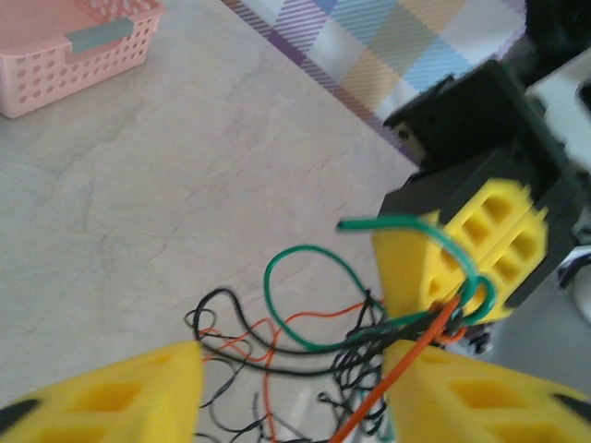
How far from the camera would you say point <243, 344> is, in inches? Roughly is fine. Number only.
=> 13
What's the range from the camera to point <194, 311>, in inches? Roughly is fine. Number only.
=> 13
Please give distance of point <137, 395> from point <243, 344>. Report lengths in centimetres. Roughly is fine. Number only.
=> 28
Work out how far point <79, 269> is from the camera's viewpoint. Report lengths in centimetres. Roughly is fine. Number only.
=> 31
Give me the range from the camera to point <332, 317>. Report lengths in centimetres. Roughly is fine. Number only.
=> 40
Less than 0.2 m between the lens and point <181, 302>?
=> no
